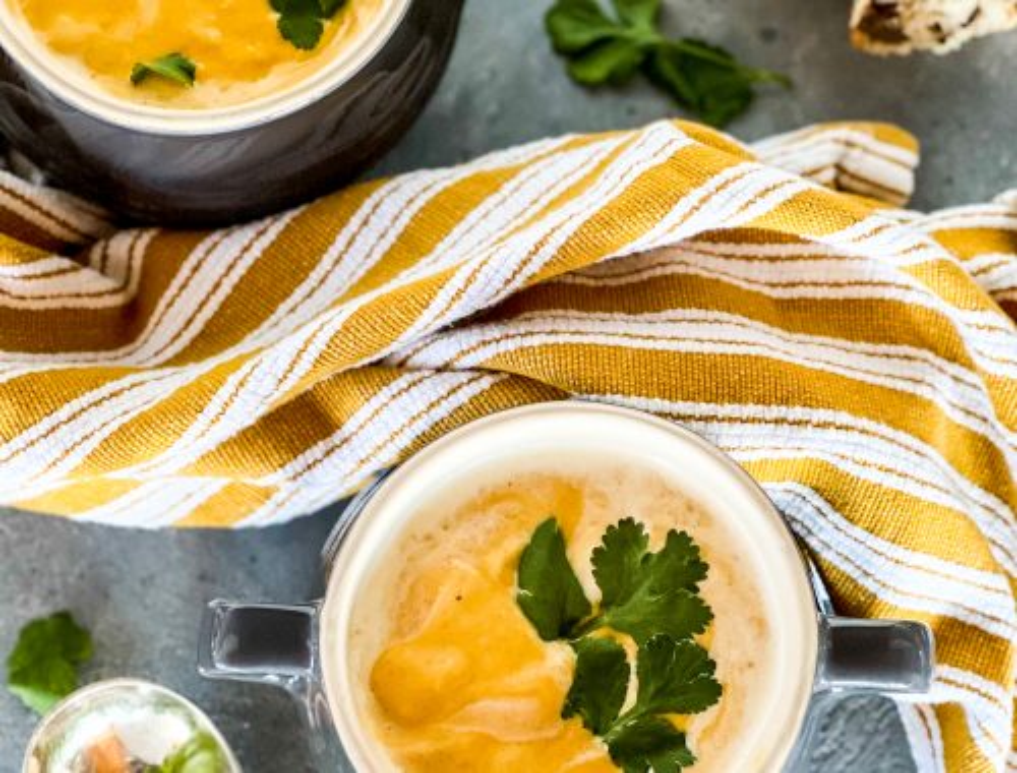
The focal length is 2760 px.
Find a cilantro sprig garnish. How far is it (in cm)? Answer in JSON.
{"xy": [165, 70], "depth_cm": 68.4}
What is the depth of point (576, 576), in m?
0.644
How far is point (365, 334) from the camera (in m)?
0.693
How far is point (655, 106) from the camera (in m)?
0.794
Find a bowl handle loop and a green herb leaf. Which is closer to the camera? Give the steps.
Bowl handle loop: pixel (875, 656), depth ≈ 64.5 cm
Green herb leaf: pixel (706, 80), depth ≈ 78.9 cm
Compare the depths: 64.5 < 78.9
Answer: bowl handle loop
